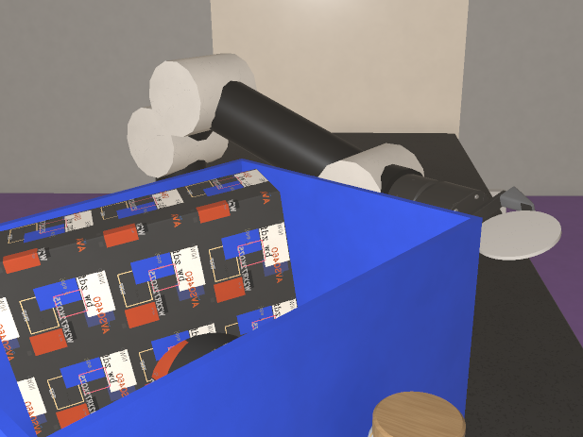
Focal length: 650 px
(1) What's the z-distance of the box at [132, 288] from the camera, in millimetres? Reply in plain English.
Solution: Its depth is about 448 millimeters.
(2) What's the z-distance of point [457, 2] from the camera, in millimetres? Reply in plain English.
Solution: Its depth is about 1702 millimeters.
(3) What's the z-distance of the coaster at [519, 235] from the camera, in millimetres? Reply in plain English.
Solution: Its depth is about 691 millimeters.
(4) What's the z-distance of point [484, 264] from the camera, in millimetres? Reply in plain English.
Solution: Its depth is about 990 millimeters.
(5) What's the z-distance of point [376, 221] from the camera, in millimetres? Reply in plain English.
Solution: Its depth is about 621 millimeters.
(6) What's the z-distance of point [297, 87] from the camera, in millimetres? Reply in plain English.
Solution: Its depth is about 1821 millimeters.
